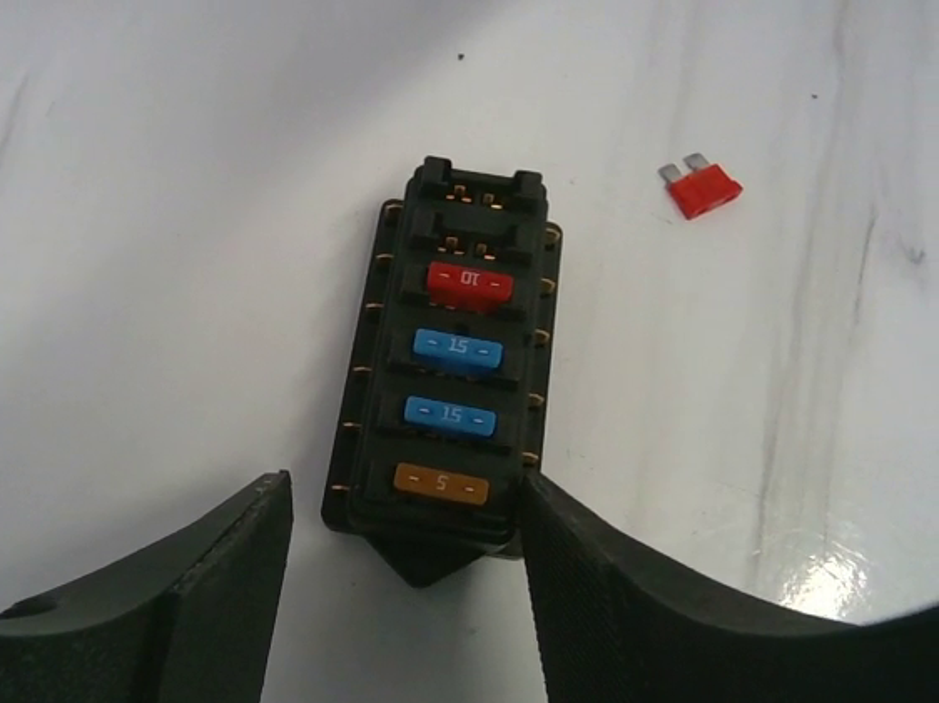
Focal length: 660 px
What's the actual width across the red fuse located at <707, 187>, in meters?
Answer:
0.017 meters
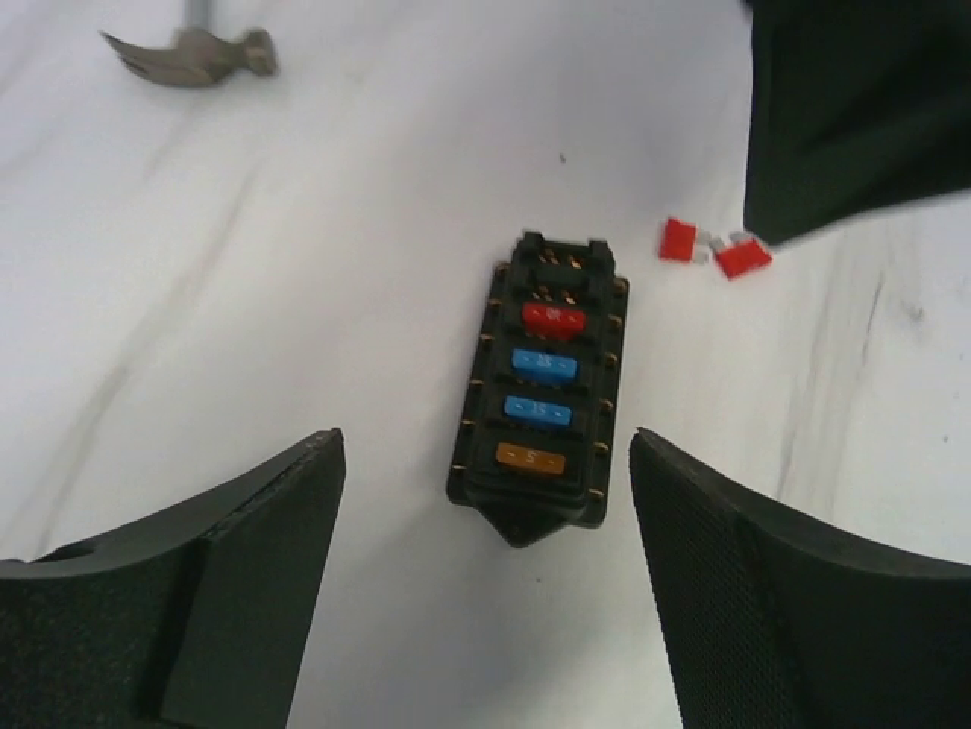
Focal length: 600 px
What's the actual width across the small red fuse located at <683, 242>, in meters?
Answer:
0.019 meters
